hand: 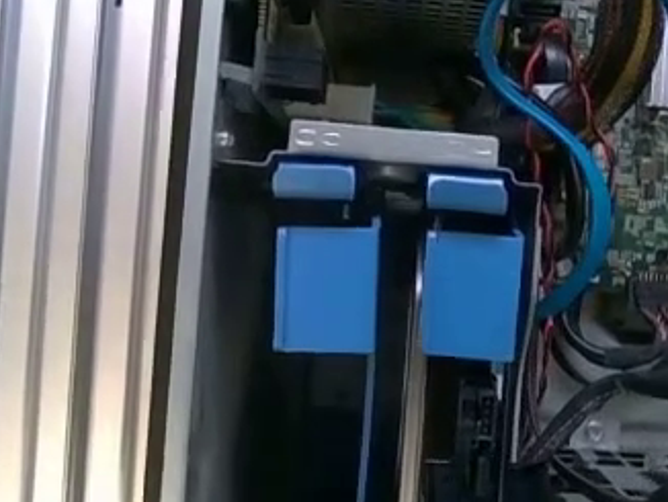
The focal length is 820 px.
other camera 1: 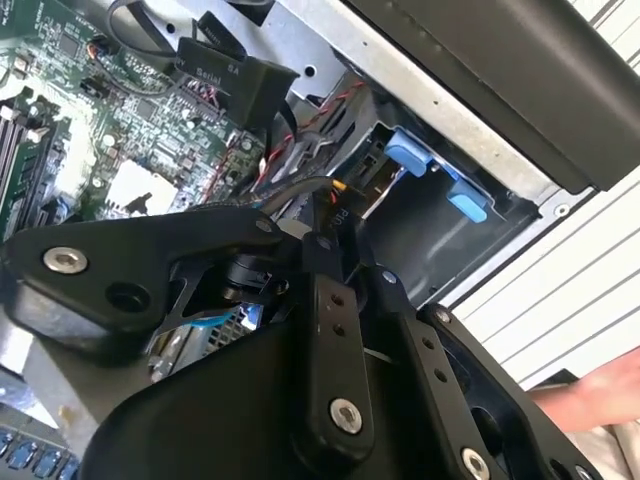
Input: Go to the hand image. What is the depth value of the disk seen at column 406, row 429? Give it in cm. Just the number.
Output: 17.7
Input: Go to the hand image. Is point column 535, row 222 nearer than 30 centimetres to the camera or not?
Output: yes
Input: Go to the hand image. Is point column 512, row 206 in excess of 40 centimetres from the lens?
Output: no
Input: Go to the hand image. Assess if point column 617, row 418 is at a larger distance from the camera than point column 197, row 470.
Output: yes
